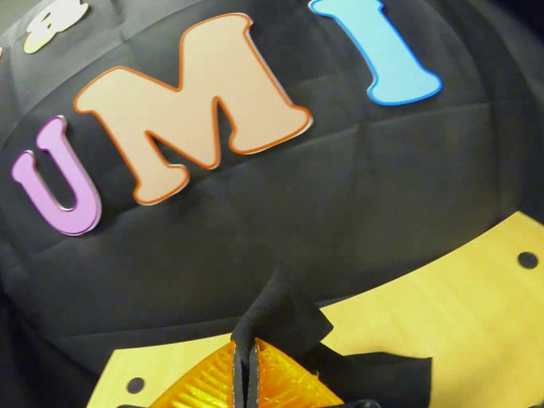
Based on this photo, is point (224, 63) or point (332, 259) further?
point (332, 259)

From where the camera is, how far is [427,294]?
0.371m

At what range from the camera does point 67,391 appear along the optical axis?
39.6 cm

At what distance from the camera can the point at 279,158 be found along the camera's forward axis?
432 mm

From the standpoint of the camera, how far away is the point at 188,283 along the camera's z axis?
0.509 meters

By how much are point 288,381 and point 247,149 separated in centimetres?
39.3

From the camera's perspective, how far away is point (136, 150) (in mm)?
409

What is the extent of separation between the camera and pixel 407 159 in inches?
16.48

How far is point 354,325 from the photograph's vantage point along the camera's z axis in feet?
1.220

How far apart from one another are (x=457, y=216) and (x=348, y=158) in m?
0.267

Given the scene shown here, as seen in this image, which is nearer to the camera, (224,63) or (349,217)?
(224,63)

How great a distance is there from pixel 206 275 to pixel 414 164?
0.474 metres

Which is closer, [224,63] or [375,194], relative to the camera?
[224,63]

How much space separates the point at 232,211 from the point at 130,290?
0.335 meters

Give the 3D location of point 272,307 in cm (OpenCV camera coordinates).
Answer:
(0.2, 7.4, 15.5)

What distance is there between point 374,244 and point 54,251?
2.402ft

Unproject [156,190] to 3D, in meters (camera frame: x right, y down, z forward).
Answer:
(-0.202, -0.033, 0.437)

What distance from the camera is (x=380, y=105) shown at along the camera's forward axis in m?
0.397

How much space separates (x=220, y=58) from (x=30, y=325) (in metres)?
0.957

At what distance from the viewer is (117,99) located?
1.222 ft

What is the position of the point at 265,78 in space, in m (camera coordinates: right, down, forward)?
(-0.002, -0.237, 0.389)
